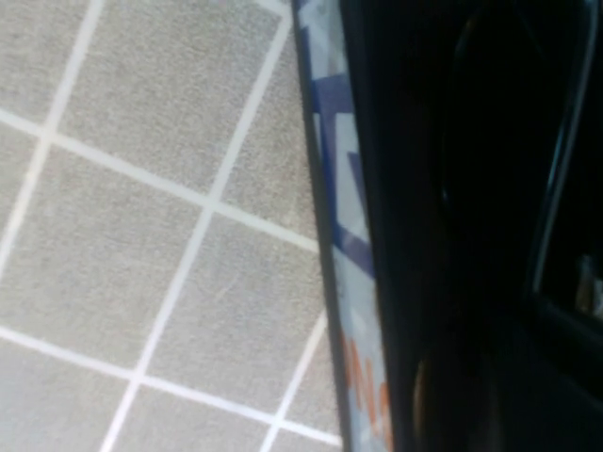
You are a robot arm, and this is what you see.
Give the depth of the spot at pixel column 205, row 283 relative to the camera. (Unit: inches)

about 6 inches

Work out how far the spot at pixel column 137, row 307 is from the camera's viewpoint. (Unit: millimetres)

about 149 millimetres

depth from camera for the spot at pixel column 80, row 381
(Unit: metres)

about 0.15 metres

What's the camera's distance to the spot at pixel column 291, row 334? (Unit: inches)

about 6 inches

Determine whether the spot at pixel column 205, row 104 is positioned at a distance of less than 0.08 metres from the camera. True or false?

false

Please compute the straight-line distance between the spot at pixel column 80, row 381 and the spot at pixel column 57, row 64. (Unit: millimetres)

about 80 millimetres

